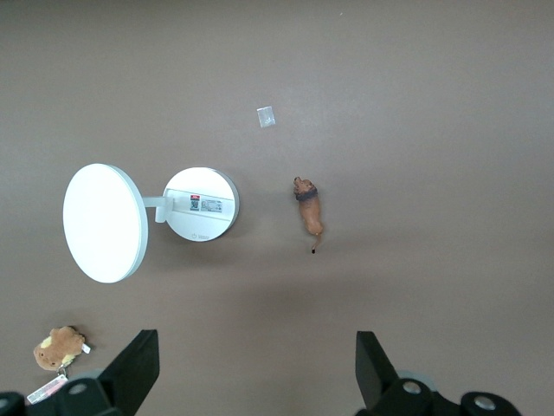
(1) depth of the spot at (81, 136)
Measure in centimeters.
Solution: 56.1
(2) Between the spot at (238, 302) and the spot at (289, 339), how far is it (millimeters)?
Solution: 110
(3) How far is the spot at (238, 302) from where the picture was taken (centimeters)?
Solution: 57.9
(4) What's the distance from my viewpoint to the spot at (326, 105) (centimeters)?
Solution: 53.0
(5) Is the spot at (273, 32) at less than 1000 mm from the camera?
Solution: yes
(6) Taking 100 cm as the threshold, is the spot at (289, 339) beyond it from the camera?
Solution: no
